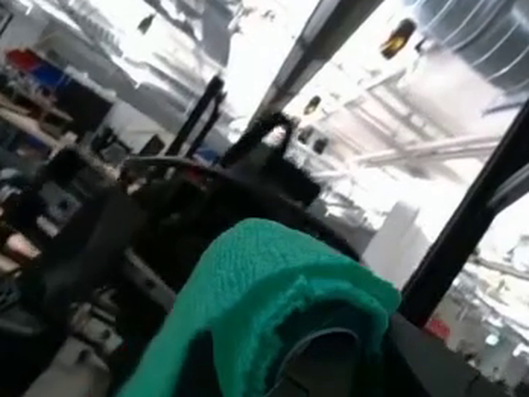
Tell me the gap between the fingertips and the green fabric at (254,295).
around 3 centimeters
